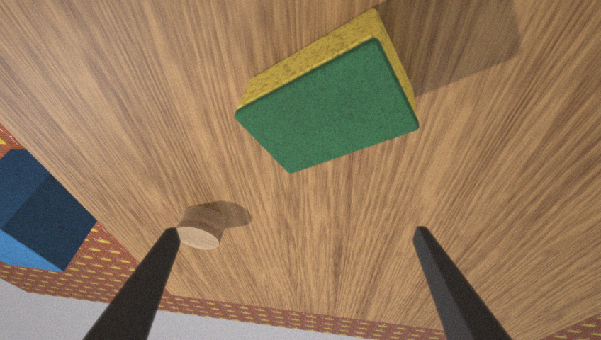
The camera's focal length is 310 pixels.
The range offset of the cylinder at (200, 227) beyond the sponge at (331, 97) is 15.4 cm.
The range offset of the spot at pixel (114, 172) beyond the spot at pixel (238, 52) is 11.3 cm.
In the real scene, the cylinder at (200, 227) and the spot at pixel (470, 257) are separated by 28.6 cm, point to point.
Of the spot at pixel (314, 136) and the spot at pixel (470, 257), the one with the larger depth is the spot at pixel (470, 257).
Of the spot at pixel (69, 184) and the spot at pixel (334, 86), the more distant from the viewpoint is the spot at pixel (69, 184).
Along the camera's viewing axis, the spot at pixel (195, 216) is 31.6 cm out.
